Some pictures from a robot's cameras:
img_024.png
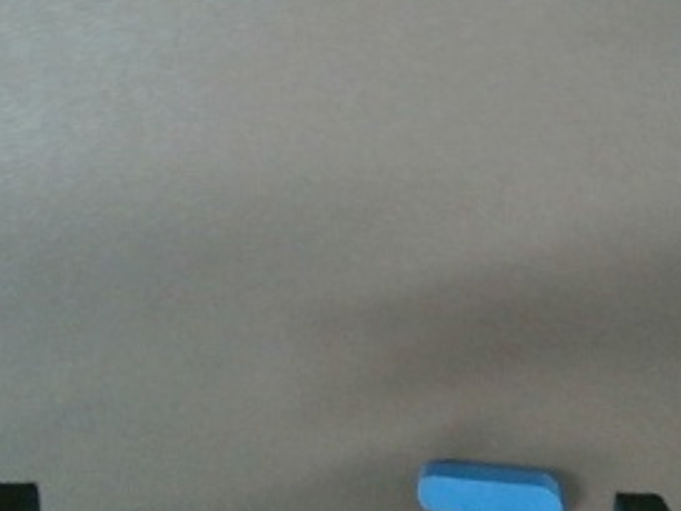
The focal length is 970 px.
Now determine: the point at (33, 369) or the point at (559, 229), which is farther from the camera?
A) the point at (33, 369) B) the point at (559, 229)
A

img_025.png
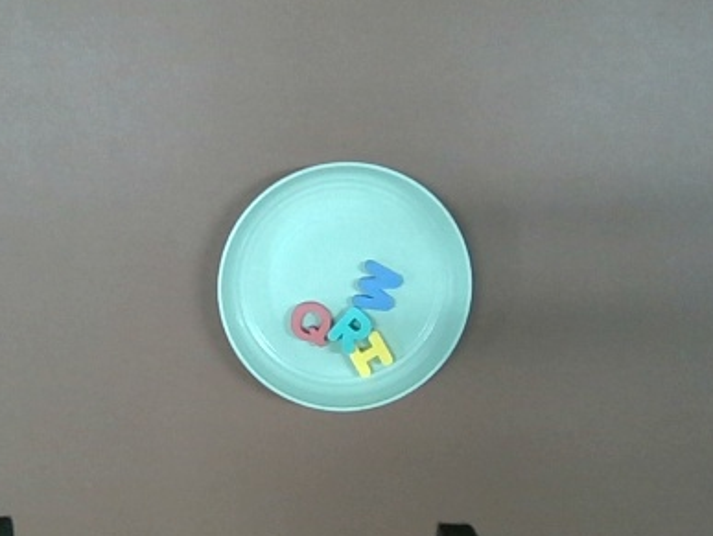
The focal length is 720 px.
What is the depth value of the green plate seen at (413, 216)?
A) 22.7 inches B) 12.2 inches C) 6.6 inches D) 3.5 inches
A

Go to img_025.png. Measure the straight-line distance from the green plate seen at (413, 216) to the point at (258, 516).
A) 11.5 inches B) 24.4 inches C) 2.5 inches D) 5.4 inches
A

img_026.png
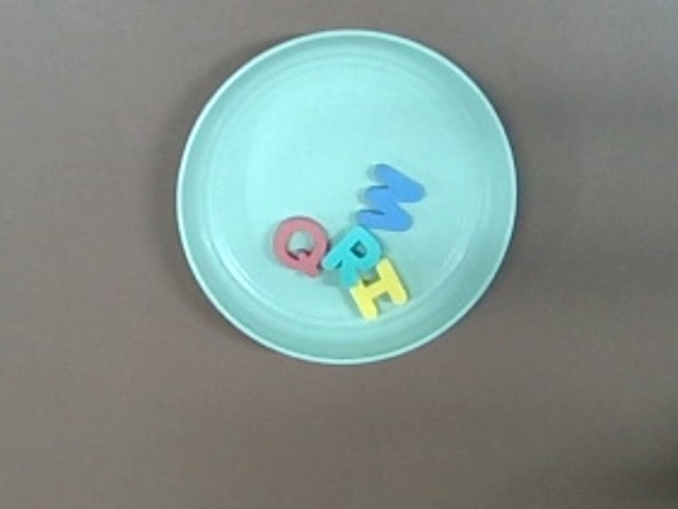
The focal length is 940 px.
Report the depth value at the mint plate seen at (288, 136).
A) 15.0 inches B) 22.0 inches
B

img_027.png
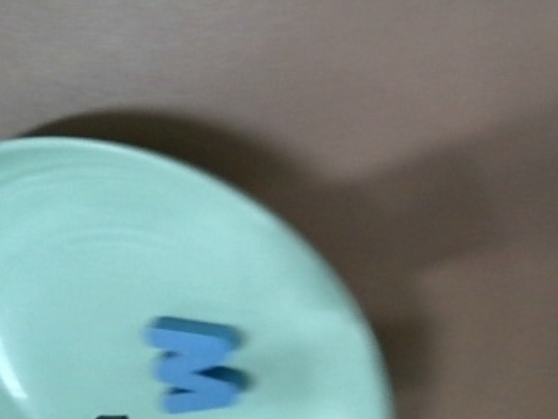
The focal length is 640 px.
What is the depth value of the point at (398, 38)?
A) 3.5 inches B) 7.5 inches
B

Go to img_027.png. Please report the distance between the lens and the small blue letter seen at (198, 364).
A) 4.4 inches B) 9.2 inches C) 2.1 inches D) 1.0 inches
B

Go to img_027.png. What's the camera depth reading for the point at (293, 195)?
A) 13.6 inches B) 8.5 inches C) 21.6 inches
B

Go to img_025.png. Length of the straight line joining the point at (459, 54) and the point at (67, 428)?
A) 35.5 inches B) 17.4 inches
B

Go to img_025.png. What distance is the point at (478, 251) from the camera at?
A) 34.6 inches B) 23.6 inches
B

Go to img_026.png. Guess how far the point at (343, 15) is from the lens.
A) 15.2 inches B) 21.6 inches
B

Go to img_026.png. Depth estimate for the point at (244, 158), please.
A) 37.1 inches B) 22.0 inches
B

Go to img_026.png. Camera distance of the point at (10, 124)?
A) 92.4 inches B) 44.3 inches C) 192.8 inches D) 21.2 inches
D

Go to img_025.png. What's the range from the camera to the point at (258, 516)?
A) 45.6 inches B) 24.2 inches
B

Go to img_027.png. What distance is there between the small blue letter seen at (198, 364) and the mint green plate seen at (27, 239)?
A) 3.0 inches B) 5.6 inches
A

